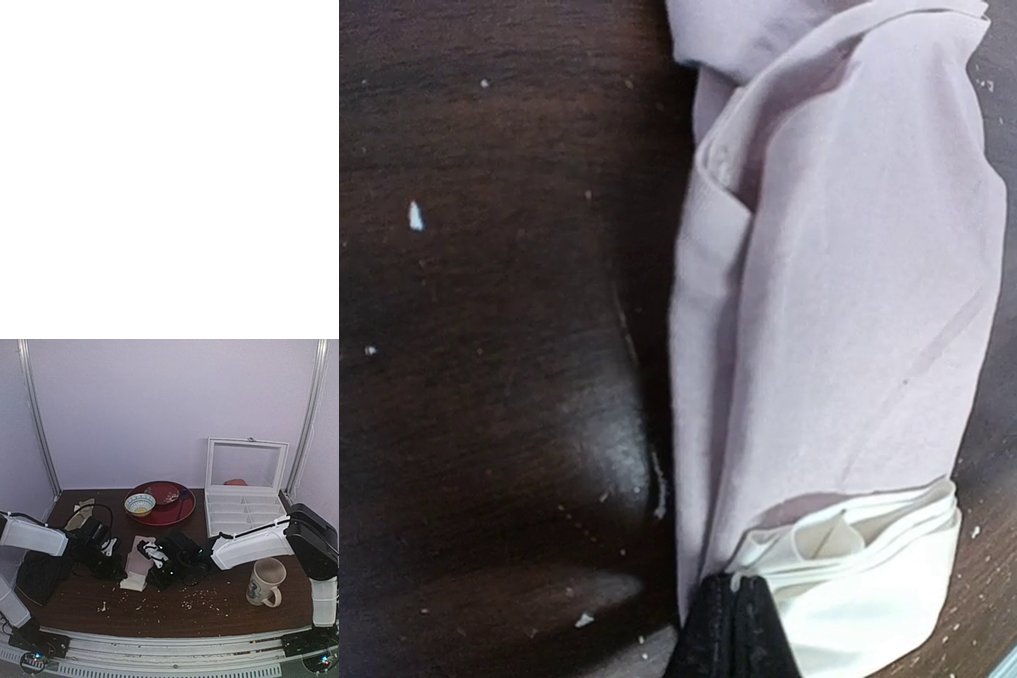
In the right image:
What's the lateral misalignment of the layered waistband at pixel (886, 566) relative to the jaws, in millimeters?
right by 40mm
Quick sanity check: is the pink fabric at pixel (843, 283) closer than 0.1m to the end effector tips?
yep
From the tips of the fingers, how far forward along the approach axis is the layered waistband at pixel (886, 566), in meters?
0.016m
